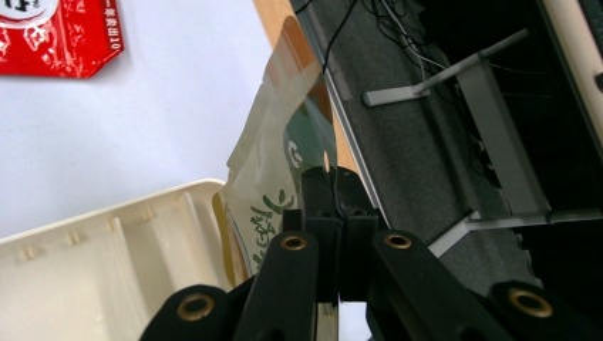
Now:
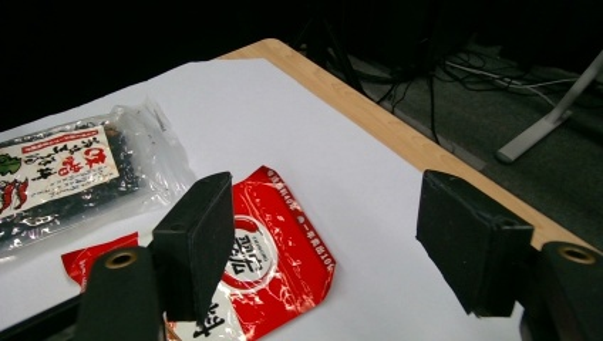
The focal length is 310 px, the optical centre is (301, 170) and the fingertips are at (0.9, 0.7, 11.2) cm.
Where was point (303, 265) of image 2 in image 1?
[84, 37]
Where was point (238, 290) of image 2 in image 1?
out of view
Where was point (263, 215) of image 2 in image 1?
out of view
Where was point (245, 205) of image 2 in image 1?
out of view
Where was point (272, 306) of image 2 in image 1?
[21, 51]
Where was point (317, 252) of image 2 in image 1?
[108, 32]
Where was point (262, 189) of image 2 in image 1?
out of view
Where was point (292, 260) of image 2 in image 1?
[73, 25]
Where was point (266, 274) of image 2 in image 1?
[29, 20]
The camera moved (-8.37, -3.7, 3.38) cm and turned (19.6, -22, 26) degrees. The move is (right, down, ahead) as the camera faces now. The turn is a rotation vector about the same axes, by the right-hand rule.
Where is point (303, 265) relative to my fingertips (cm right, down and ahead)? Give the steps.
In image 1: (84, 37)
Lens distortion: small
Without the rotation = (84, 37) rotated by (-19.6, 22, -26) degrees = (225, 222)
Disparity in x = 225 - 303 = -78 px
Pixels from centre = 225 - 301 = -76 px
Depth = (focal length * move right - pixels from centre * move ahead) / disparity = (310 * (-8.37) - (-76) * 3.38) / (-78) = (-2594.7 - (-256.88)) / (-78) = -2337.82 / (-78) = 30.0 cm
Right of the camera = (x - centre x) * depth / focal length = (303 - 301) * 30.0 / 310 = 0.2 cm
Down from the camera = (y - centre y) * depth / focal length = (265 - 170) * 30.0 / 310 = 9.2 cm
Offset = (right, down, depth) - fingertips = (0.2, 9.2, 30.0) - (0.9, 0.7, 11.2) = (-0.7, 8.5, 18.8) cm
Between the fingers? no
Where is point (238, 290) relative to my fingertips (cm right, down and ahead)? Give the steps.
In image 1: out of view, so can't triangulate
Depth ≈ 27.6 cm
Right of the camera = (x - centre x) * depth / focal length = (238 - 301) * 27.6 / 310 = -5.6 cm
Down from the camera = (y - centre y) * depth / focal length = (290 - 170) * 27.6 / 310 = 10.7 cm
Offset = (right, down, depth) - fingertips = (-5.6, 10.7, 27.6) - (0.9, 0.7, 11.2) = (-6.5, 10.0, 16.4) cm
Between the fingers? no
